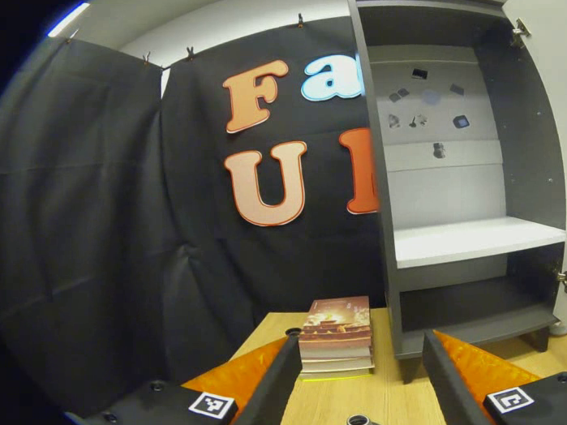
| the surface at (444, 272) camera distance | 23.3 in |
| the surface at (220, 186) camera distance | 40.6 in |
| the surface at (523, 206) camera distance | 17.2 in |
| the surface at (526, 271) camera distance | 16.5 in |
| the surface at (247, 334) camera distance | 42.5 in |
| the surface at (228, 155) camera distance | 39.3 in |
